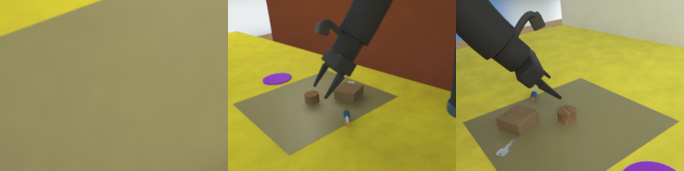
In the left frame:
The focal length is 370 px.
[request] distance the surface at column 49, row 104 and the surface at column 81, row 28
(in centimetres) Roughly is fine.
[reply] Estimated: 5 cm.
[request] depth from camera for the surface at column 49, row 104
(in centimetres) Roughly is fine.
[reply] 21 cm.
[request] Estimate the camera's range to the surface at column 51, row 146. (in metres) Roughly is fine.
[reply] Estimated at 0.20 m.
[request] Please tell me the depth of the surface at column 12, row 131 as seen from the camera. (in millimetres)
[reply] Approximately 206 mm.
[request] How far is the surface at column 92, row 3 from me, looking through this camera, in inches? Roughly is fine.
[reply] The depth is 9 in.
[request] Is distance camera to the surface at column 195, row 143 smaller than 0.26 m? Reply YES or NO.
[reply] YES
